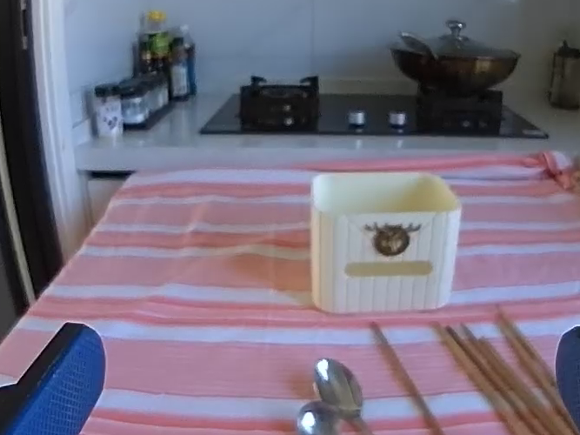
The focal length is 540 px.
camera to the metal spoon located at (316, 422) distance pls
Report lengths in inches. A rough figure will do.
Looks like 16 inches.
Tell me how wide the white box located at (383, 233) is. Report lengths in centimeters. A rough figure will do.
Maybe 16 centimeters.
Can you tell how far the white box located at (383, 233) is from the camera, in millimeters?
Close to 558 millimeters.
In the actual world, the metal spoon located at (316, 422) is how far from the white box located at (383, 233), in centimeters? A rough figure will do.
approx 22 centimeters
